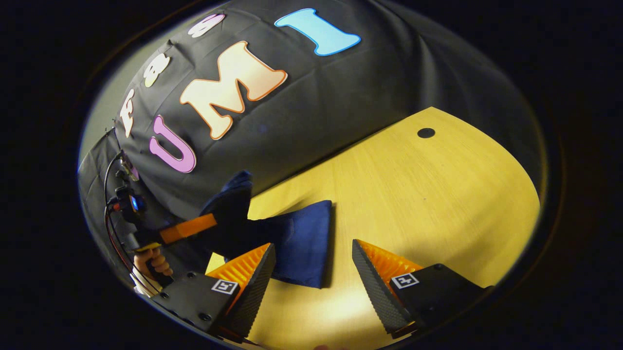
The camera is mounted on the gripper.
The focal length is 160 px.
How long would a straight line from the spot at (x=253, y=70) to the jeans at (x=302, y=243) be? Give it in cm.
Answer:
About 53.9 centimeters.
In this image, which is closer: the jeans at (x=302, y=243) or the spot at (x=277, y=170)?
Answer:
The jeans at (x=302, y=243).
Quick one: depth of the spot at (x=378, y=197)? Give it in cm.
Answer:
About 31.5 centimeters.
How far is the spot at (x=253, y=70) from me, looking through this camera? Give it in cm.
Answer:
About 32.3 centimeters.
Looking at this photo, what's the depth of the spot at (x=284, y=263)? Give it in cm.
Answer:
About 29.0 centimeters.
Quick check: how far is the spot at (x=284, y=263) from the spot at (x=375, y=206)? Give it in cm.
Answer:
About 24.0 centimeters.
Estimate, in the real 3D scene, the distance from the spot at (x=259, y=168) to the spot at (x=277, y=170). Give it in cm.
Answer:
About 6.7 centimeters.
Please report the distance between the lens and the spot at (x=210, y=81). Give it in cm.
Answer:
About 32.9 centimeters.
